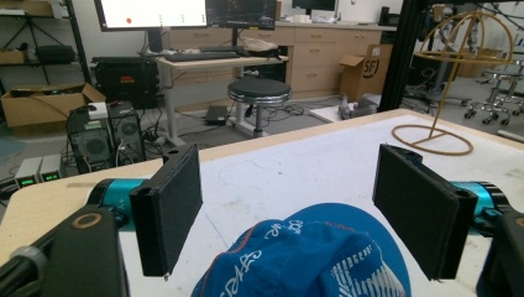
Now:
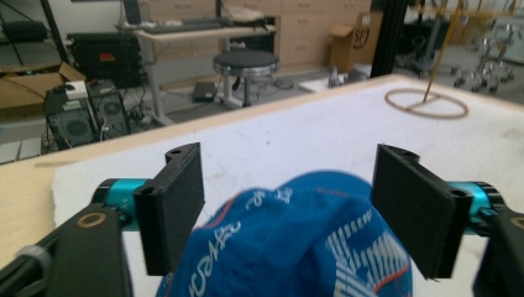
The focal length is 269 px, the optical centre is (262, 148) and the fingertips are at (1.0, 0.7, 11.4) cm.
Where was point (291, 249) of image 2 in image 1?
[303, 275]
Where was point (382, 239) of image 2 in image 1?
[380, 271]
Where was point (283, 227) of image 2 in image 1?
[297, 256]
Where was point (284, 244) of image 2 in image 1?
[298, 271]
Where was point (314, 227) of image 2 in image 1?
[322, 258]
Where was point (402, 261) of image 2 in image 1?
[398, 292]
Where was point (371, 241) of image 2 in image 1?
[370, 273]
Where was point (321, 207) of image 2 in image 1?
[328, 240]
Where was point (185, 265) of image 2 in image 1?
[215, 284]
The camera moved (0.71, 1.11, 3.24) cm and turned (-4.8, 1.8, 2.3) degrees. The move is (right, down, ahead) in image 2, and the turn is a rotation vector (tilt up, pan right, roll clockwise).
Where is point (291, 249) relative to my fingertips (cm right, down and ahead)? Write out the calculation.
Match in image 1: (303, 275)
Lens distortion: small
Corrected for the turn = (303, 275) rotated by (4.8, -1.8, -2.3) degrees = (298, 246)
Shift in x = 298 − 291 = 7 px, too small to triangulate
Depth by eye ≈ 12.1 cm
Right of the camera = (x − centre x) × depth ÷ focal length = (291 − 262) × 12.1 ÷ 269 = 1.3 cm
Down from the camera = (y − centre y) × depth ÷ focal length = (249 − 148) × 12.1 ÷ 269 = 4.5 cm
Offset = (right, down, depth) − fingertips = (1.3, 4.5, 12.1) − (1.0, 0.7, 11.4) = (0.3, 3.8, 0.7) cm
Between the fingers? no
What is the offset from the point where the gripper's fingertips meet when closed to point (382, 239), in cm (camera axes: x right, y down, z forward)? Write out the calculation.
Match in image 1: (380, 271)
Lens distortion: small
Corrected for the turn = (380, 271) rotated by (4.8, -1.8, -2.3) degrees = (371, 239)
Shift in x = 371 − 382 = -11 px
Pixels from centre = 371 − 262 = 109 px
Depth = (focal length × move right − pixels from centre × move ahead) ÷ shift = (269 × 0.71 − 109 × 3.24) ÷ (-11) = (190.99 − 353.16) ÷ (-11) = -162.17 ÷ (-11) = 14.7 cm
Right of the camera = (x − centre x) × depth ÷ focal length = (382 − 262) × 14.7 ÷ 269 = 6.6 cm
Down from the camera = (y − centre y) × depth ÷ focal length = (239 − 148) × 14.7 ÷ 269 = 5.0 cm
Offset = (right, down, depth) − fingertips = (6.6, 5.0, 14.7) − (1.0, 0.7, 11.4) = (5.6, 4.3, 3.3) cm
Between the fingers? no
